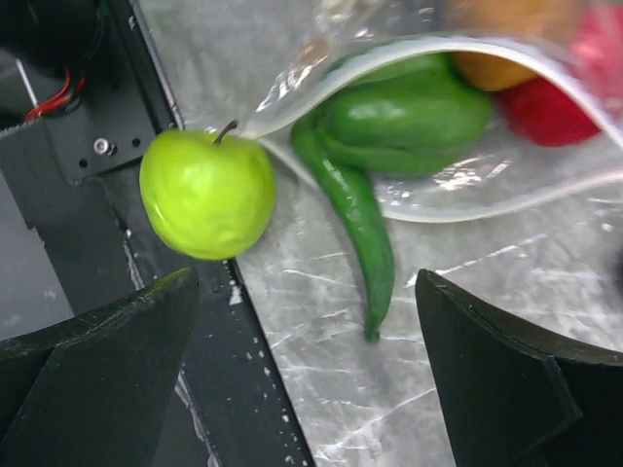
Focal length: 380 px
If the photo were rotated 90 degrees clockwise, would the slim green chili seen at x=356, y=218 appear above or below the smooth lime apple seen at x=207, y=192?
Answer:
below
If this image is rotated 90 degrees clockwise, would the smooth lime apple seen at x=207, y=192 end up above or below the gripper?
Answer:
above
